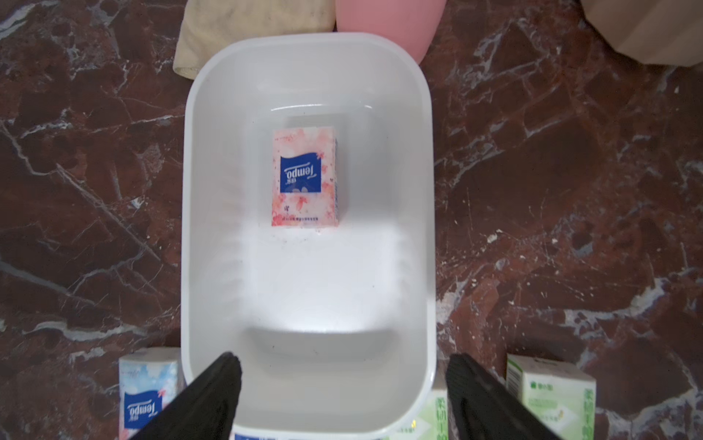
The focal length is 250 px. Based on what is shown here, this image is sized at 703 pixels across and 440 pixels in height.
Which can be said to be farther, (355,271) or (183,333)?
(355,271)

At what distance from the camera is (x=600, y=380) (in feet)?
0.68

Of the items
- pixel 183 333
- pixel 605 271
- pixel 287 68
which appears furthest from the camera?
pixel 605 271

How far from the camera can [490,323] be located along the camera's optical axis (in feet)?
0.70

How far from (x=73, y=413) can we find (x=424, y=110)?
15.50 inches

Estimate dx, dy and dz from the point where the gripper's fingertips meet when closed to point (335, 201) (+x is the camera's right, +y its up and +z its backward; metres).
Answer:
(-0.007, 0.066, -0.103)

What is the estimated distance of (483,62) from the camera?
0.730 feet

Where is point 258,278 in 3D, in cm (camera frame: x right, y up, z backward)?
(-7.7, -4.8, -22.3)

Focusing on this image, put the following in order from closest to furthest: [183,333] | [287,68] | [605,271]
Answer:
[183,333] → [287,68] → [605,271]

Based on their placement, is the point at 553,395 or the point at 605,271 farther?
the point at 605,271

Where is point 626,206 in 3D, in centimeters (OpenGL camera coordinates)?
(24.3, 1.2, -21.1)

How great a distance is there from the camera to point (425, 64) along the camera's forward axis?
225 mm

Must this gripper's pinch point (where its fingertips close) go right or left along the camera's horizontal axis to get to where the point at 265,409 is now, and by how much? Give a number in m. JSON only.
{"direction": "left", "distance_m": 0.055}

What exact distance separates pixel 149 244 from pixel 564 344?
1.251ft

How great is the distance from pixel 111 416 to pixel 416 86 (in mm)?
373

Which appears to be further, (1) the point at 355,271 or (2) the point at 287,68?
(1) the point at 355,271

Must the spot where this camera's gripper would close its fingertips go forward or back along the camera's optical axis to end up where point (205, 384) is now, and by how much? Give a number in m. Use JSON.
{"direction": "back", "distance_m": 0.020}

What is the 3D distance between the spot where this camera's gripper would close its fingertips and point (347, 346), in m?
0.13

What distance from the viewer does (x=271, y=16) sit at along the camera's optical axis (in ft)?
0.75

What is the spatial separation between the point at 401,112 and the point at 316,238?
0.12m

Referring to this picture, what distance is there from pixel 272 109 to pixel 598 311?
12.87 inches

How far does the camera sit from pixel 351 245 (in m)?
0.22

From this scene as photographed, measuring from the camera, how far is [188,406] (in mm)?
66

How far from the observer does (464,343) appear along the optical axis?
0.21 metres

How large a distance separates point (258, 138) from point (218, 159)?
4.9 centimetres

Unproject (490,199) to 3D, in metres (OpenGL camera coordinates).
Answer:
(0.130, 0.018, -0.218)

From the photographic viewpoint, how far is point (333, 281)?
8.65 inches
